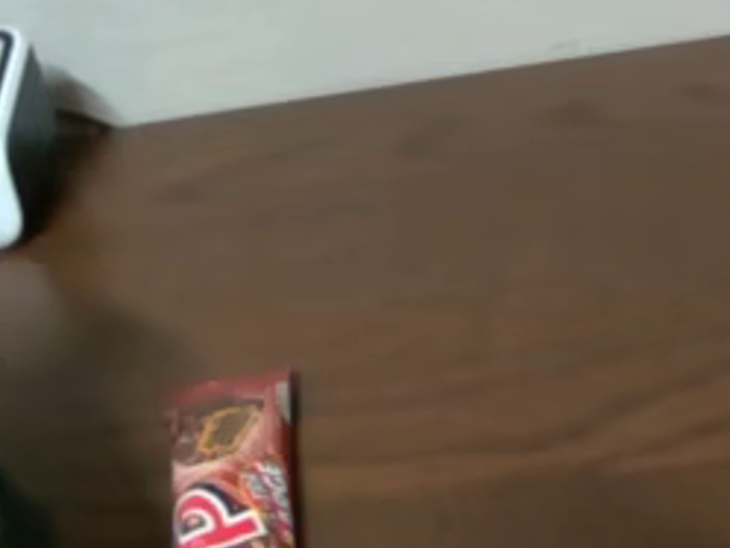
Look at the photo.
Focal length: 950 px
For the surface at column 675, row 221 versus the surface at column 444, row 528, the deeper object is the surface at column 675, row 221.
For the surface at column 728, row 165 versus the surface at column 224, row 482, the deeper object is the surface at column 728, row 165.
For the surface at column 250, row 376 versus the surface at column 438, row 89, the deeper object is the surface at column 438, row 89.
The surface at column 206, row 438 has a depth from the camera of 327 mm.
